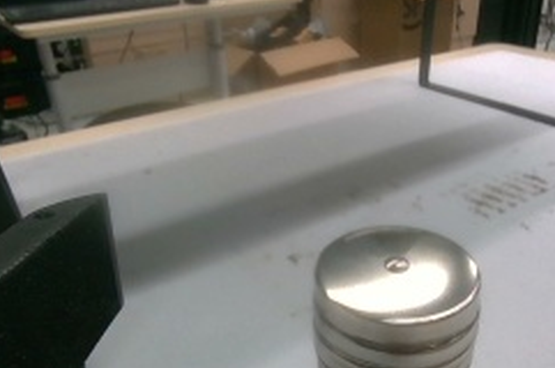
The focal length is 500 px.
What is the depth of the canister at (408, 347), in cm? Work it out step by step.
Real span: about 3.7 cm
Edges: (316, 347), (473, 347)
Span in the image = 473 - 316 = 157 px
Distance = focal length * real span / span in the image = 500 * 3.7 / 157 = 11.8 cm
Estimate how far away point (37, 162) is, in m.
0.38
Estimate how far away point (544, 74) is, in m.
0.56
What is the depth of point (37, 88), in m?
2.52
